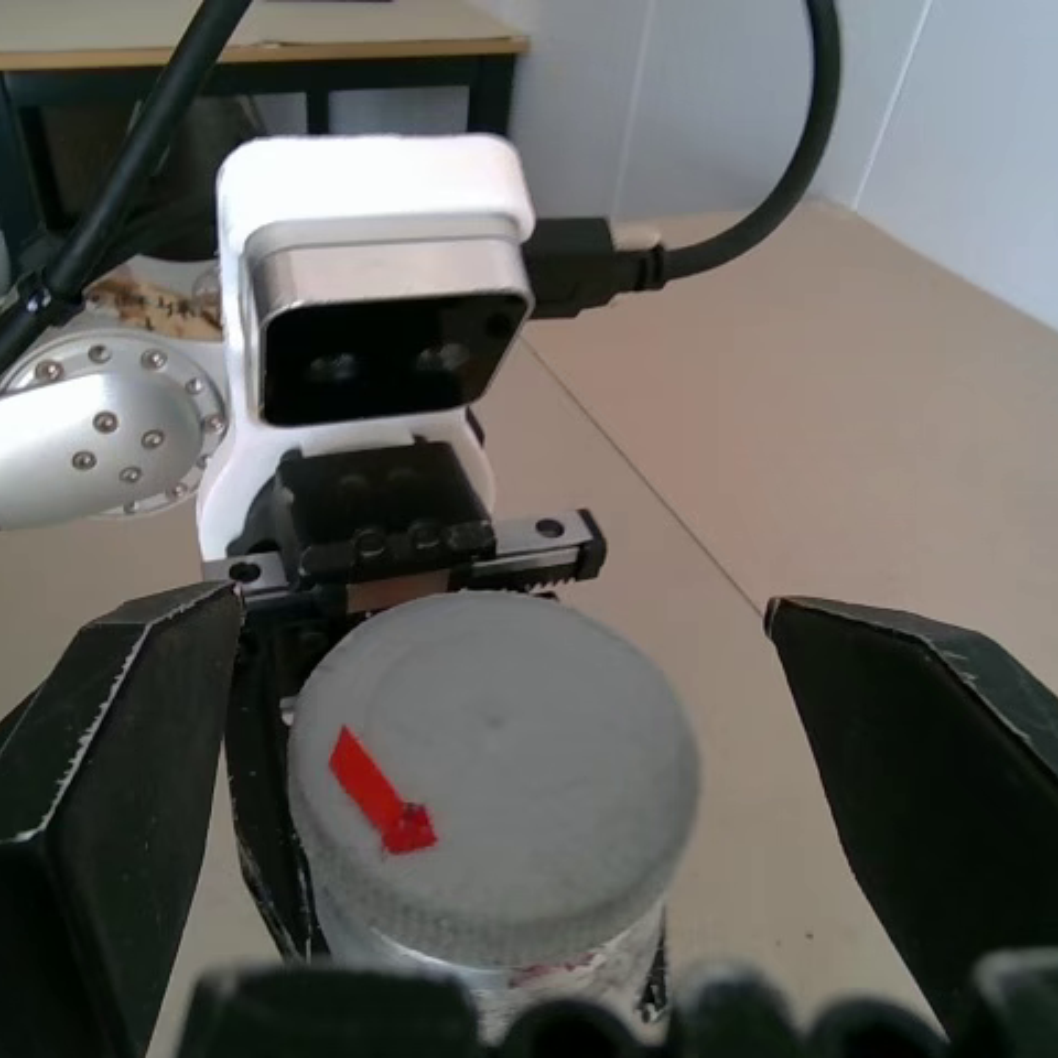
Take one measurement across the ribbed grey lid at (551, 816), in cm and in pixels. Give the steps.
True span ≈ 4.5 cm
Edges: (292, 816), (695, 816)
Span in the image = 695 - 292 = 403 px
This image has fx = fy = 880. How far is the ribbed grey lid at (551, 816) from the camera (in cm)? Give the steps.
Depth = focal length * true span / span in the image = 880 * 4.5 / 403 = 9.8 cm
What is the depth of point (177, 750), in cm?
7.8
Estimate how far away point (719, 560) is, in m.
0.441
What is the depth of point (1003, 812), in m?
0.066
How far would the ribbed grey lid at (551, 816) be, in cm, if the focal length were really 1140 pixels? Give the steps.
Depth = focal length * true span / span in the image = 1140 * 4.5 / 403 = 12.7 cm
